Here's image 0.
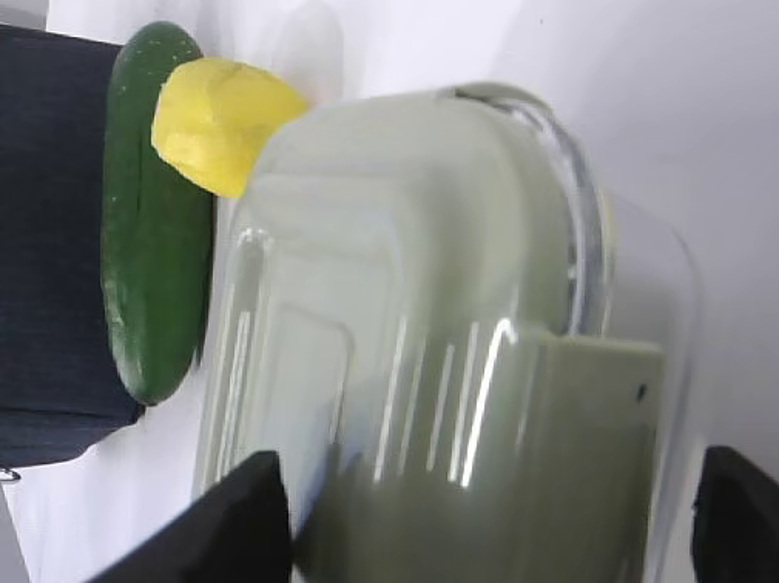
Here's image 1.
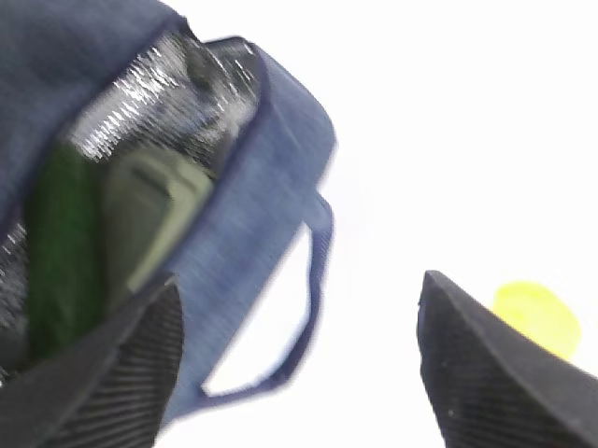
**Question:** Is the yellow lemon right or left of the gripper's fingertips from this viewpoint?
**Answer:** Right.

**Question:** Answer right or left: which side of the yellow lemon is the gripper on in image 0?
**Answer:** Right.

